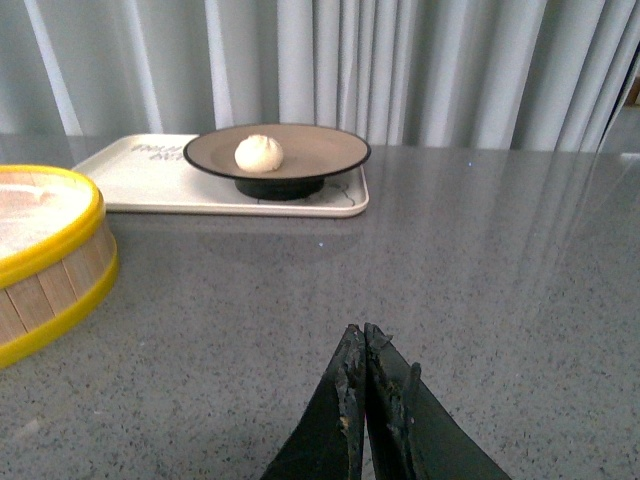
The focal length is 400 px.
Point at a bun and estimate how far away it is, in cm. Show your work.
Location: (258, 153)
Edge pixels: (234, 154), (283, 154)
Span in the image = 283 - 234 = 49 px
Physical span ≈ 6.0 cm
Distance = focal length * physical span / span in the image = 400 * 6.0 / 49 = 49.0 cm
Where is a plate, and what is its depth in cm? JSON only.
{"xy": [320, 149], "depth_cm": 56.1}
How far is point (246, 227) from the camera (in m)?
0.422
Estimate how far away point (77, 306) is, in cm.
28.1
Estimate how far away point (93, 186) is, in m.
0.331
